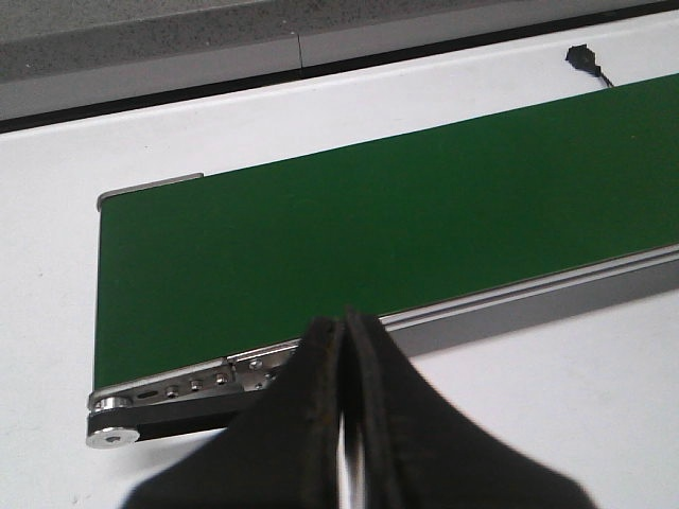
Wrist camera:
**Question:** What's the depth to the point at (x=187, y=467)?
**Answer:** 6.2 centimetres.

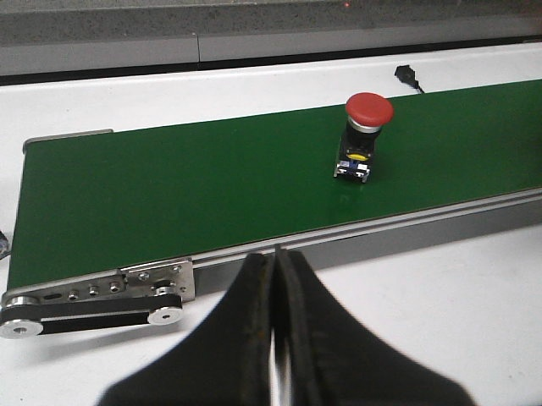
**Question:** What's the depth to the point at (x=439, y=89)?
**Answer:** 59.1 centimetres.

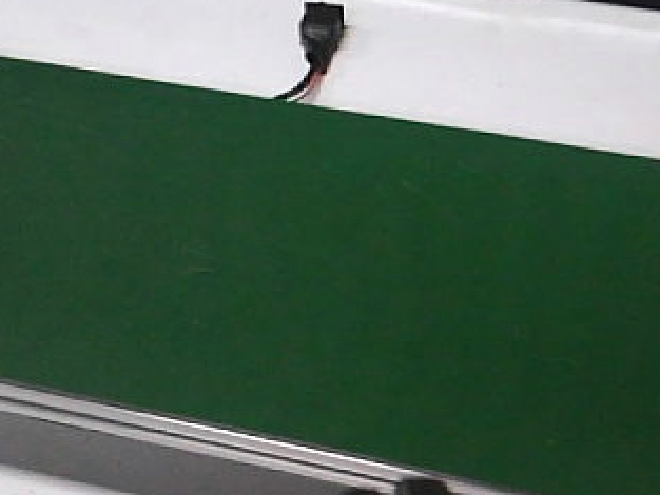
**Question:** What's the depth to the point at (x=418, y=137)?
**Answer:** 40.6 centimetres.

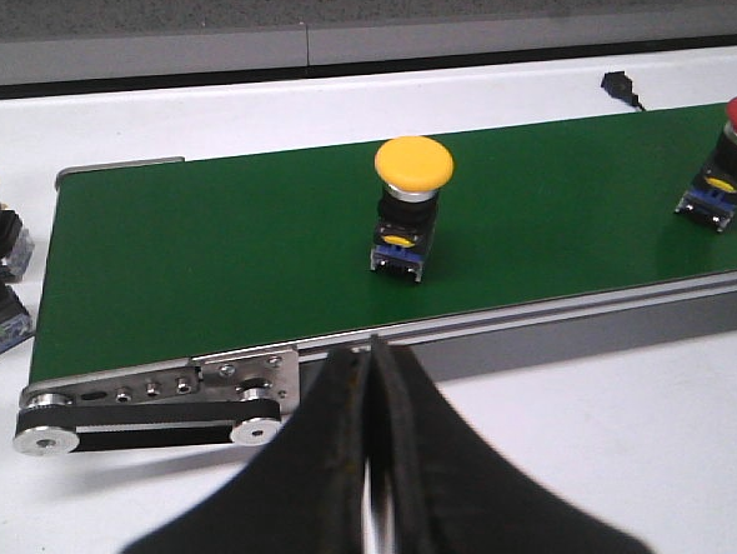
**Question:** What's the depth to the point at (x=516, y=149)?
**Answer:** 41.9 centimetres.

